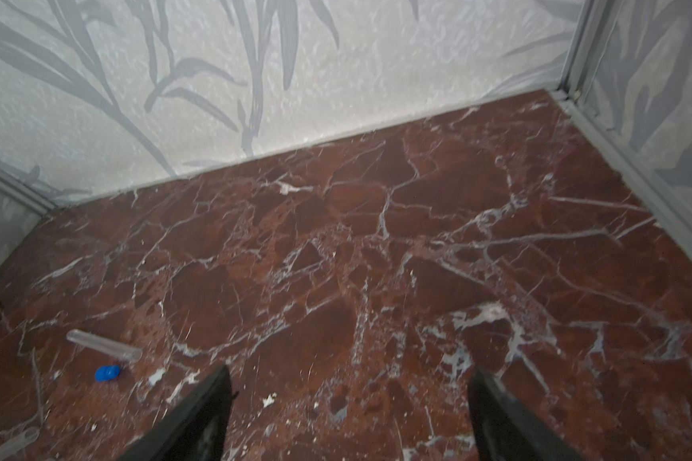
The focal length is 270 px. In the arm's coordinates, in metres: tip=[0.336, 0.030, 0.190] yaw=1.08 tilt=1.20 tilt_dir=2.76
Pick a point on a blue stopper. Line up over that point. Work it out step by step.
Blue stopper: at (107, 373)
Where the gripper would land: (408, 435)
Offset right in the image ≈ -0.357 m
Offset up in the image ≈ 0.061 m
Image right, in the arm's axes = (cos(yaw), sin(yaw)) = (cos(1.08), sin(1.08)) = (0.471, 0.882)
Image up, in the arm's axes = (-sin(yaw), cos(yaw)) = (-0.882, 0.471)
Move = offset right × image right + offset up × image up = -0.357 × (0.471, 0.882) + 0.061 × (-0.882, 0.471) = (-0.222, -0.286) m
New position = tip + move = (0.336, 0.030) + (-0.222, -0.286) = (0.114, -0.256) m
Distance to move = √((-0.222)² + (-0.286)²) = 0.362 m
Lined up before moving (within 0.02 m)? 0.362 ≥ 0.02, so no
